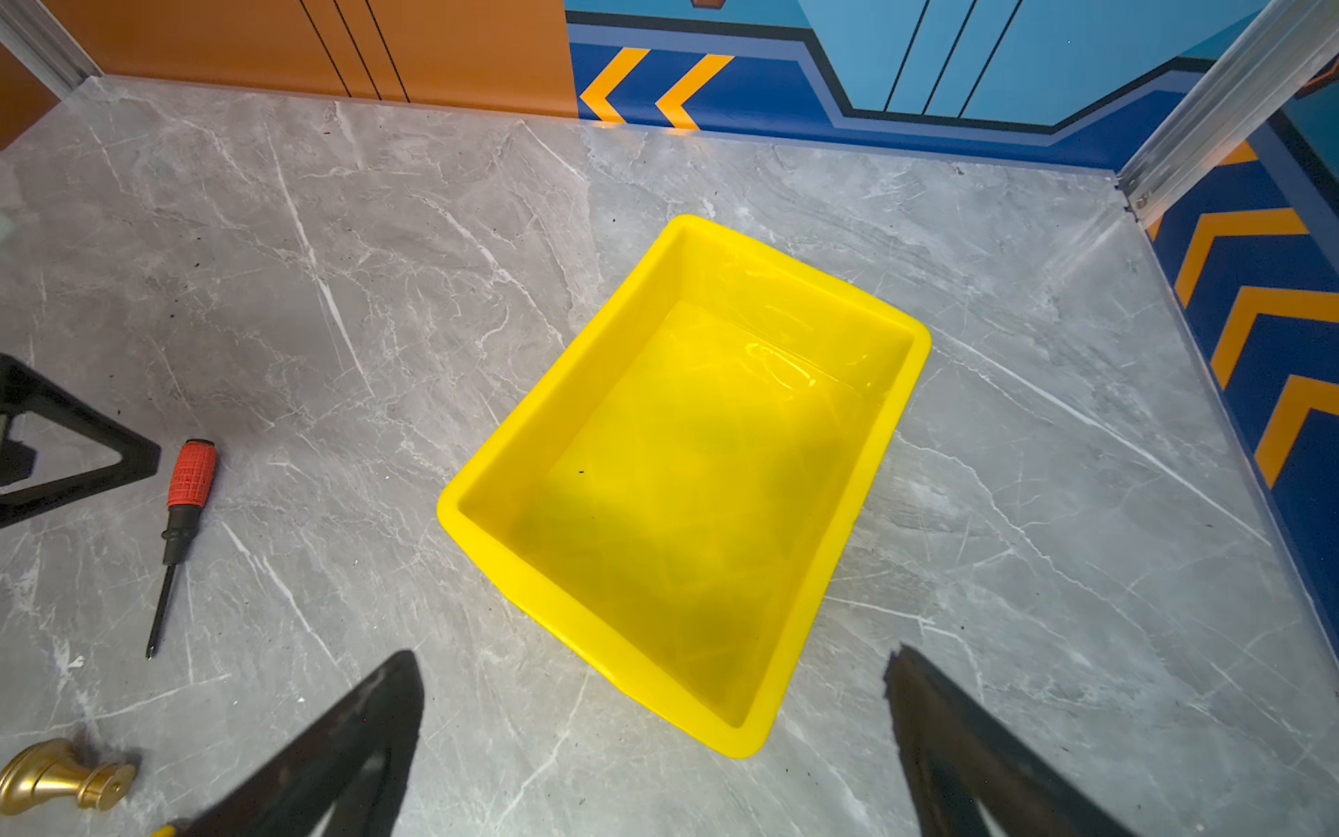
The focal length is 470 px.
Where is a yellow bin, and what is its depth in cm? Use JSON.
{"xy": [653, 507], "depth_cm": 30.4}
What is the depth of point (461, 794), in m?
0.241
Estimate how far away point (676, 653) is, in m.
0.266
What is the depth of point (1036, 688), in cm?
26.1
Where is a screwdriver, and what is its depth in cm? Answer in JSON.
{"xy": [192, 475], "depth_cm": 30.3}
